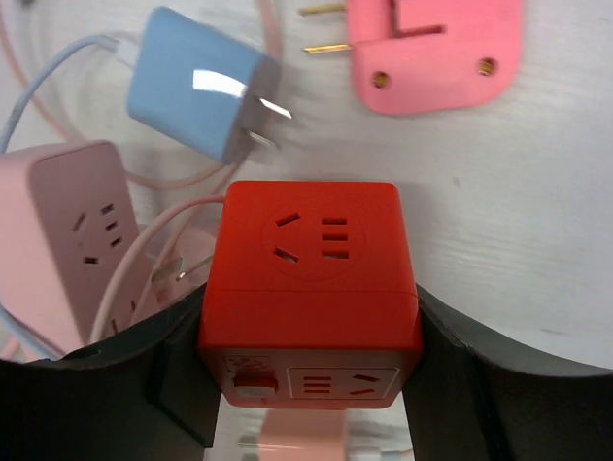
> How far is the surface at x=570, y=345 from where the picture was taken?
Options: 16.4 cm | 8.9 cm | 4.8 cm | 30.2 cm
16.4 cm
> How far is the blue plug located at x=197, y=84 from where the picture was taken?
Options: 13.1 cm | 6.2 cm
13.1 cm
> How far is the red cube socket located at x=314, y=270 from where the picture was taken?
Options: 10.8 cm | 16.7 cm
10.8 cm
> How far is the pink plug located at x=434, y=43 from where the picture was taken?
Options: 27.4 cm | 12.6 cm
12.6 cm
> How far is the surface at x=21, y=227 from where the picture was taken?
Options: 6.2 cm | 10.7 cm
10.7 cm
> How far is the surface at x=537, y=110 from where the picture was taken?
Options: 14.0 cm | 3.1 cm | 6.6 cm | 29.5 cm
14.0 cm
